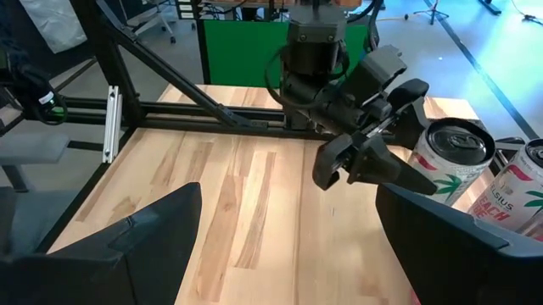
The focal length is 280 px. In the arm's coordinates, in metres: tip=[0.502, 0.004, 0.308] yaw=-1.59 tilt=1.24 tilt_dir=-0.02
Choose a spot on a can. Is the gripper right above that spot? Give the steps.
Can: pixel (455, 148)
Where the gripper would land: below the image
Gap right in the image ≈ 0.148 m
Gap up in the image ≈ 0.110 m
Image right, in the arm's axes = (cos(yaw), sin(yaw)) = (cos(-1.59), sin(-1.59)) = (-0.019, -1.000)
Image up, in the arm's axes = (-sin(yaw), cos(yaw)) = (1.000, -0.019)
Move = gap right * image right + gap up * image up = 0.148 * (-0.019, -1.000) + 0.110 * (1.000, -0.019) = (0.107, -0.150) m
Goal = tip + move = (0.502, 0.004) + (0.107, -0.150) = (0.609, -0.146) m
Length of the move = sqrt(0.107^2 + (-0.150)^2) = 0.184 m
Lined up (within 0.02 m)? 0.184 >= 0.02, so no
